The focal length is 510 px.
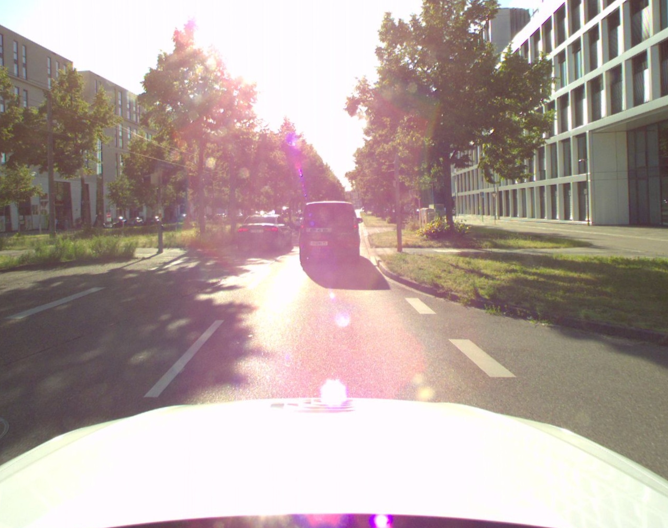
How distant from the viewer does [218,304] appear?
330 inches

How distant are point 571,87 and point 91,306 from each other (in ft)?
129

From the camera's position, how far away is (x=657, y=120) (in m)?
31.5

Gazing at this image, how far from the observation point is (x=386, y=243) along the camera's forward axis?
2085 cm

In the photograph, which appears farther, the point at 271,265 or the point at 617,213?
the point at 617,213

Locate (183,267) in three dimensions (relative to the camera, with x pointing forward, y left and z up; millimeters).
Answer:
(13709, 4131, -69)

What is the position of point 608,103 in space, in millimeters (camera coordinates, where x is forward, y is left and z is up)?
(32757, -17499, 10212)

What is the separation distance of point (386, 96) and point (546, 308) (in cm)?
1296

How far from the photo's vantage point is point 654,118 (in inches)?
1201

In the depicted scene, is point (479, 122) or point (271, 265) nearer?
point (271, 265)

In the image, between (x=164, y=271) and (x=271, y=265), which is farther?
(x=271, y=265)

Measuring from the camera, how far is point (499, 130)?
20527 mm

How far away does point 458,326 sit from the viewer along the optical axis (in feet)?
23.0

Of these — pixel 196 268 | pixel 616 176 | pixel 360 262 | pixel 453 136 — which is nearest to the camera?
pixel 196 268

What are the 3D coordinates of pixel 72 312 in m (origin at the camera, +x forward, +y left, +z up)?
(7.85, 4.11, -0.73)

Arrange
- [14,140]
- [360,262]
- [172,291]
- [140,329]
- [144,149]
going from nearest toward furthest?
[140,329] → [172,291] → [360,262] → [14,140] → [144,149]

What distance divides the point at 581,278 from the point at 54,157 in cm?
3057

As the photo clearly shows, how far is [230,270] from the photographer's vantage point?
42.1 feet

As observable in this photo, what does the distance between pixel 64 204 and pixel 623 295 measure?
7862cm

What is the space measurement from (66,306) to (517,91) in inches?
686

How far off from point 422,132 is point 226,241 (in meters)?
9.63

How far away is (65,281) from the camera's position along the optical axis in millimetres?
11120

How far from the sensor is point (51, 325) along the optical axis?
22.5ft
